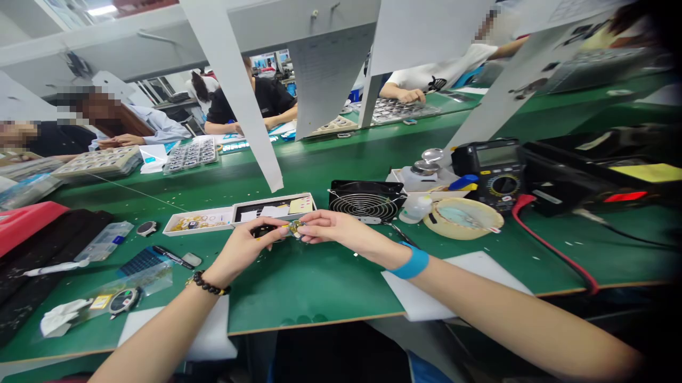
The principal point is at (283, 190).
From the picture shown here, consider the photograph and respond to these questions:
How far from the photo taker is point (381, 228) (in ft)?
1.125

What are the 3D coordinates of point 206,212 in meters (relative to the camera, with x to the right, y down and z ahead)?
(-0.211, 0.079, 0.458)

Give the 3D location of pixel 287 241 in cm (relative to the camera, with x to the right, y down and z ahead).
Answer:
(0.9, 14.4, 35.6)

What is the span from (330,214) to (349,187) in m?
0.083

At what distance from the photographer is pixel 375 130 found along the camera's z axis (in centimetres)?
73.1

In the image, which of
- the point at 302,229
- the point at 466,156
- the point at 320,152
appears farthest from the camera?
the point at 320,152

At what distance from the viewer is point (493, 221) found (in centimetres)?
28.0

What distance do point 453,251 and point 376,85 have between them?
0.697 m

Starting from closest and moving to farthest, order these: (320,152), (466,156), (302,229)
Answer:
1. (302,229)
2. (466,156)
3. (320,152)

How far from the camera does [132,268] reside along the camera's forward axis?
368mm

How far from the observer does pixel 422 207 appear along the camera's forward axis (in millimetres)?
296

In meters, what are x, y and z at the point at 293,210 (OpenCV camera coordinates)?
(0.025, 0.063, 0.409)

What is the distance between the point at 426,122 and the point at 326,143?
0.424 metres

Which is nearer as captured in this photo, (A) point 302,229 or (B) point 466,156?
(A) point 302,229

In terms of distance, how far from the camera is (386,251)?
0.216 m

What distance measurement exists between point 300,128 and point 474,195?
0.412 meters

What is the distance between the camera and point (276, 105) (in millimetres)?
911

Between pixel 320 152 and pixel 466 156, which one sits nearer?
pixel 466 156

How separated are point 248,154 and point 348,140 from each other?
451 mm

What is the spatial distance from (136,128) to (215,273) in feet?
3.763

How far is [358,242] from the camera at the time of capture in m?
0.228

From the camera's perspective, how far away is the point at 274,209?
0.421 m
